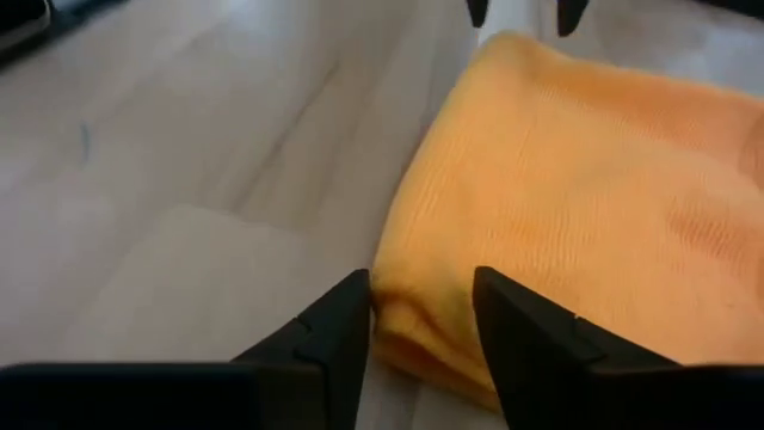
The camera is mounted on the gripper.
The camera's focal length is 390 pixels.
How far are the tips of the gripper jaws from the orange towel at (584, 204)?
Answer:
8.7 cm.
